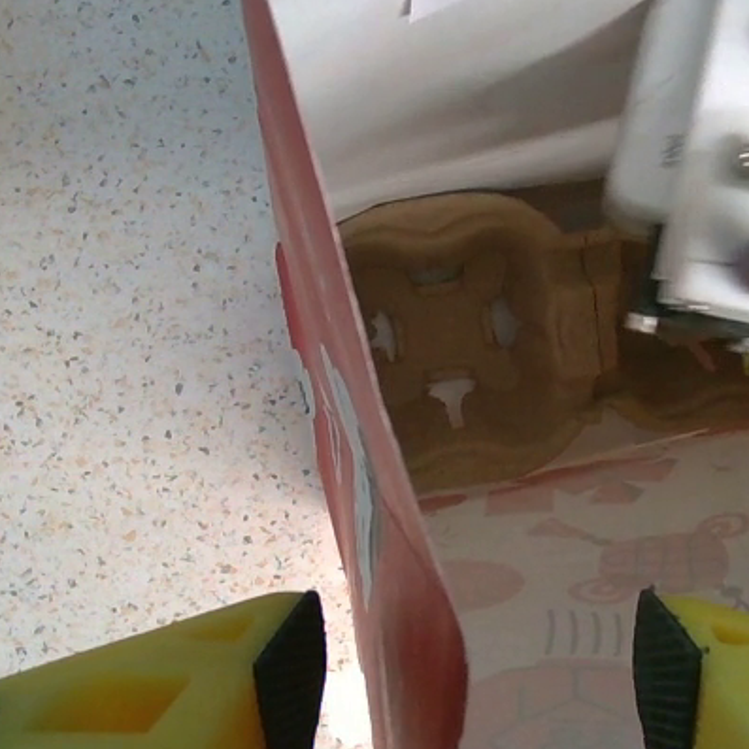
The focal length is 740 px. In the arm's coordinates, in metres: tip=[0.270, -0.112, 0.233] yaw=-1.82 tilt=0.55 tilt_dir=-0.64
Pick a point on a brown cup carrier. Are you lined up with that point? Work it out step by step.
Brown cup carrier: at (493, 310)
Going straight down, the gripper lands at: (362, 456)
Offset right in the picture ~ 0.051 m
Offset up in the picture ~ 0.060 m
Picture right, in the arm's axes = (cos(yaw), sin(yaw)) = (cos(-1.82), sin(-1.82)) = (-0.247, -0.969)
Picture up, in the arm's axes = (-sin(yaw), cos(yaw)) = (0.969, -0.247)
Move = offset right * picture right + offset up * picture up = 0.051 * (-0.247, -0.969) + 0.060 * (0.969, -0.247) = (0.046, -0.064) m
Target = tip + move = (0.270, -0.112) + (0.046, -0.064) = (0.316, -0.176) m
Length of the move = sqrt(0.046**2 + (-0.064)**2) = 0.079 m
Lined up (within 0.02 m)? 0.079 >= 0.02, so no
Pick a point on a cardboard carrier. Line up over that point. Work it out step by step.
Cardboard carrier: at (534, 465)
Going straight down, the gripper lands at: (362, 456)
Offset right in the picture ~ 0.063 m
Offset up in the picture ~ 0.001 m
Picture right, in the arm's axes = (cos(yaw), sin(yaw)) = (cos(-1.82), sin(-1.82)) = (-0.247, -0.969)
Picture up, in the arm's axes = (-sin(yaw), cos(yaw)) = (0.969, -0.247)
Move = offset right * picture right + offset up * picture up = 0.063 * (-0.247, -0.969) + 0.001 * (0.969, -0.247) = (-0.015, -0.061) m
Target = tip + move = (0.270, -0.112) + (-0.015, -0.061) = (0.255, -0.173) m
Length of the move = sqrt((-0.015)**2 + (-0.061)**2) = 0.063 m
Already lined up (within 0.02 m)? 0.063 >= 0.02, so no
